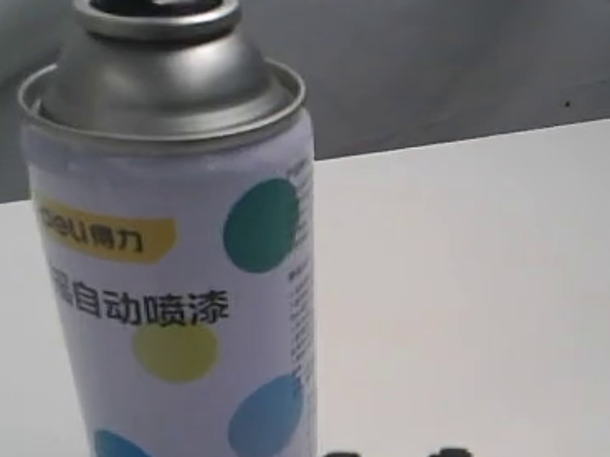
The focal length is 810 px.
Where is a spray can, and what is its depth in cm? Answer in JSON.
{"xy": [169, 141], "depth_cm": 15.0}
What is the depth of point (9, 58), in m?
0.580
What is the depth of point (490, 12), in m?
0.759
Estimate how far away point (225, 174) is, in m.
0.155
